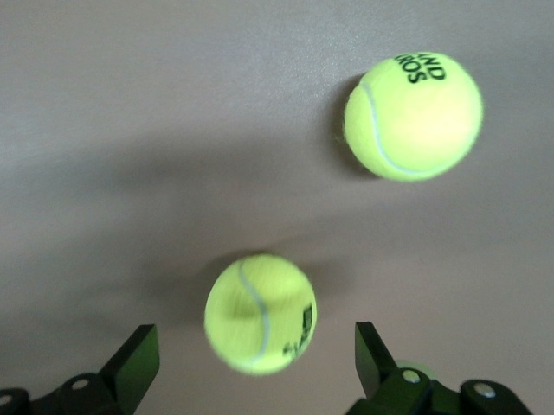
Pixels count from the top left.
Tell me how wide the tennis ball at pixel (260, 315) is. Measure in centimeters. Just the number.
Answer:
6.6
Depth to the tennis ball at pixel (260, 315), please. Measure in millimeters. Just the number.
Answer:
175
